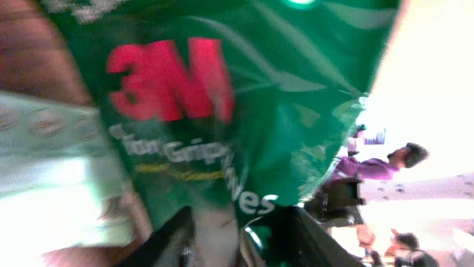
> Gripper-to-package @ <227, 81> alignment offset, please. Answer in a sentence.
The lateral and vertical move bringing the gripper in line with the package @ <227, 81> is 2mm left and 53mm up.
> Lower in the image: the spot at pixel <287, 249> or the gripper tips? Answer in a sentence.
The spot at pixel <287, 249> is lower in the image.
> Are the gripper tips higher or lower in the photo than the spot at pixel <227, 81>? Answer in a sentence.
The gripper tips are lower in the photo.
